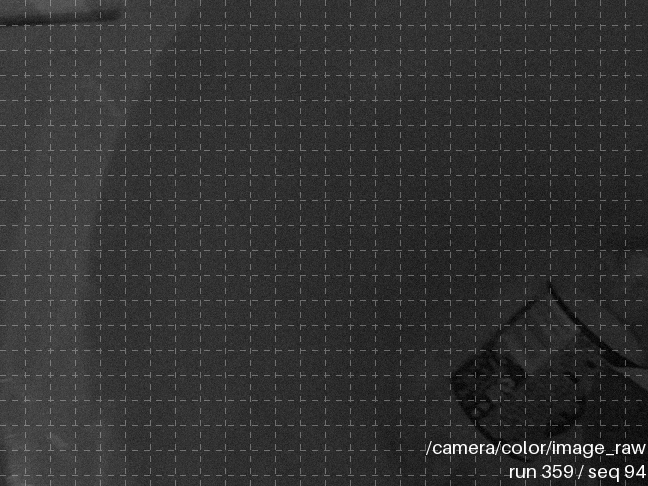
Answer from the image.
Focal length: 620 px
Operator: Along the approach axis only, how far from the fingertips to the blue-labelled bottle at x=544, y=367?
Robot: Approximately 0.146 meters.
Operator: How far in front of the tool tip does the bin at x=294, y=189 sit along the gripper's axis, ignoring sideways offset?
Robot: The bin at x=294, y=189: 0.157 meters.
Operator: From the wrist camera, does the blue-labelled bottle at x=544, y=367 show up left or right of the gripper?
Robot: Right.
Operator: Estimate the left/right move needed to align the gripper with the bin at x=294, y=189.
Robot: Close to 0.007 meters to the right.
